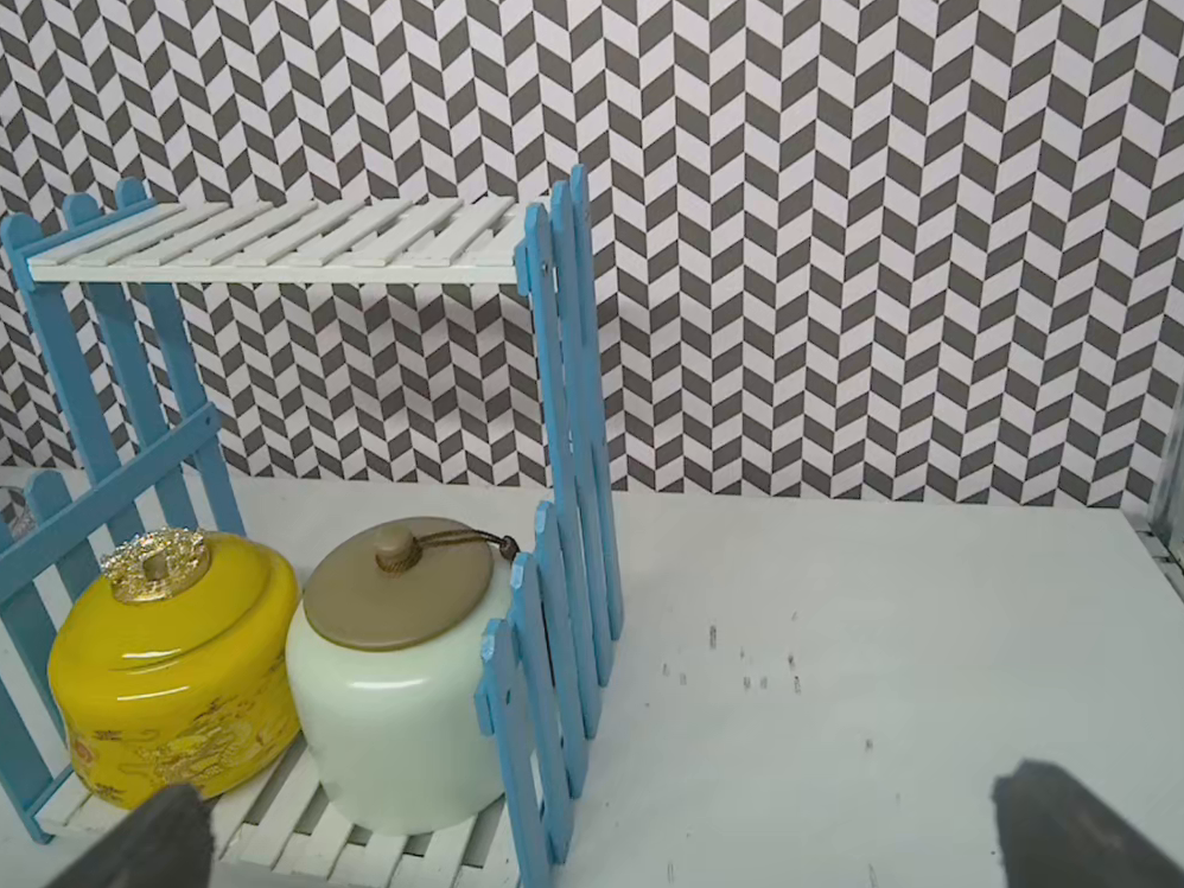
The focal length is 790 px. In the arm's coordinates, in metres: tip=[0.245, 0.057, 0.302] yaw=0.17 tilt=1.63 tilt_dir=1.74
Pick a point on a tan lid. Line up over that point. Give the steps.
Tan lid: at (399, 595)
Going straight down, the gripper lands: below the image
Gap right in the image ~ -0.091 m
Gap up in the image ~ 0.249 m
Image right, in the arm's axes = (cos(yaw), sin(yaw)) = (cos(0.17), sin(0.17)) = (0.986, 0.169)
Image up, in the arm's axes = (-sin(yaw), cos(yaw)) = (-0.169, 0.986)
Move = gap right * image right + gap up * image up = -0.091 * (0.986, 0.169) + 0.249 * (-0.169, 0.986) = (-0.132, 0.230) m
Target = tip + move = (0.245, 0.057) + (-0.132, 0.230) = (0.113, 0.287) m
Distance to move = sqrt((-0.132)**2 + 0.230**2) = 0.265 m
Lined up before the move (within 0.02 m)? 0.265 >= 0.02, so no
